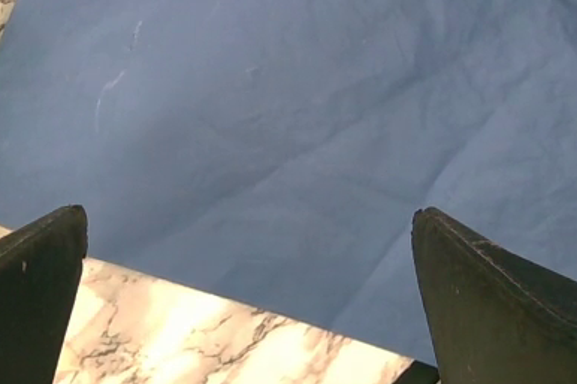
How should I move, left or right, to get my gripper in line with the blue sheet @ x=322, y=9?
Right

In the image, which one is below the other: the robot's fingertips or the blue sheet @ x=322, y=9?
The robot's fingertips

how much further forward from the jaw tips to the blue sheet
8.6 inches

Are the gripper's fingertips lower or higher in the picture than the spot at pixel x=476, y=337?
Higher

